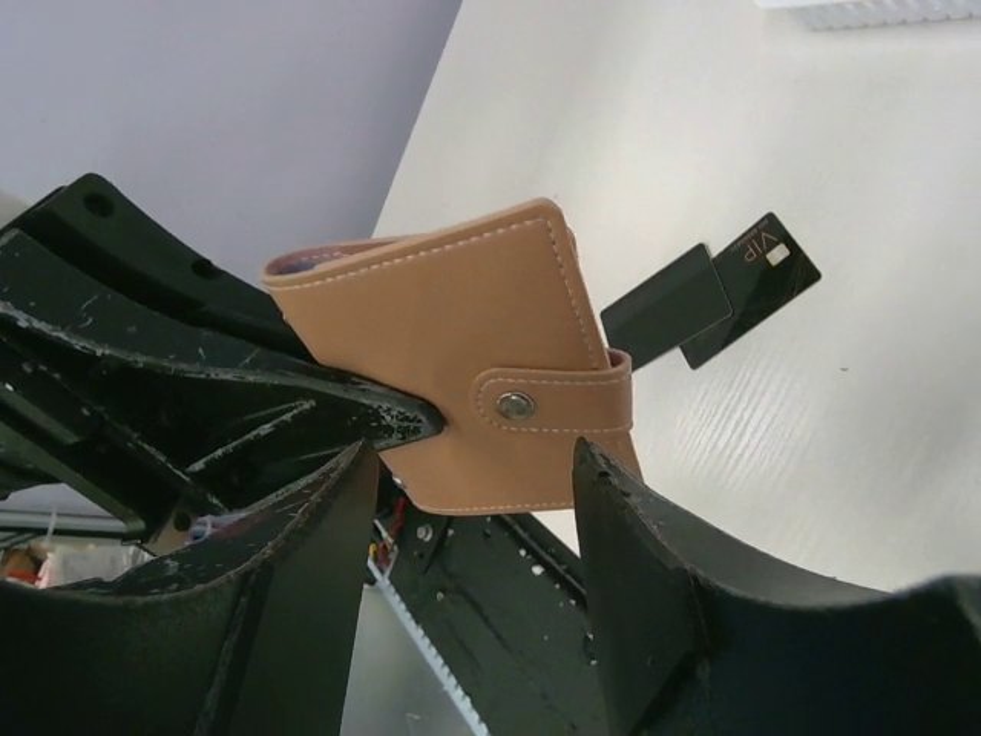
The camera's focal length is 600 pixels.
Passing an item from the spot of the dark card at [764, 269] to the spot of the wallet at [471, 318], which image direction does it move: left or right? left
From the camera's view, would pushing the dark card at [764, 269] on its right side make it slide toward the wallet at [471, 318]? yes
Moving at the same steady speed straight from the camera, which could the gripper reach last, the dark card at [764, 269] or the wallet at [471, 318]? the dark card
